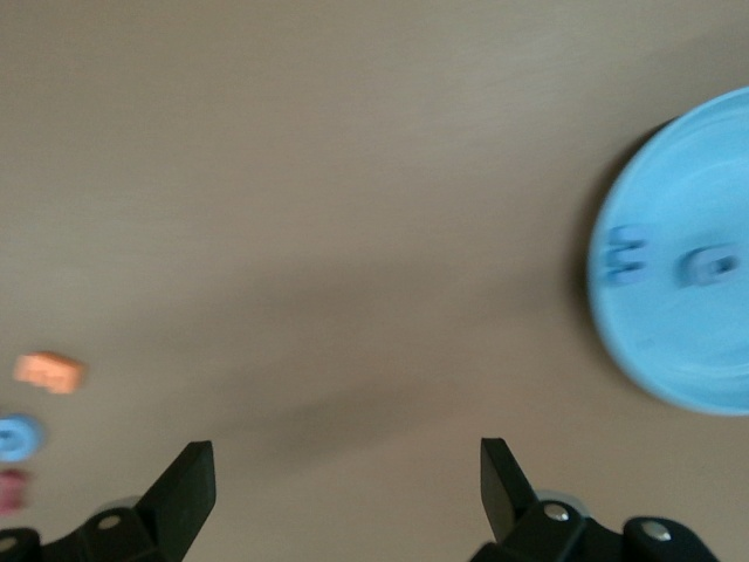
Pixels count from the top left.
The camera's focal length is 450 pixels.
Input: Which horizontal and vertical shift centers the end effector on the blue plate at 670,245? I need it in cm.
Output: Right: 20cm; up: 7cm
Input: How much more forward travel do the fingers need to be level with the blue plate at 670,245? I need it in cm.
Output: About 13cm
